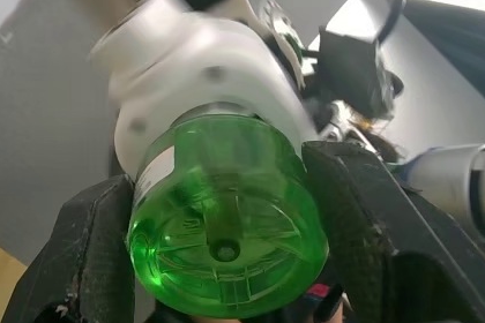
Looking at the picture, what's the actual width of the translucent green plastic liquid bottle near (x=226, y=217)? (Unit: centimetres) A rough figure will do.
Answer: Approx. 4 cm.
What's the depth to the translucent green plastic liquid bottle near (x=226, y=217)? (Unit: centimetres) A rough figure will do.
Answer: Approx. 10 cm.
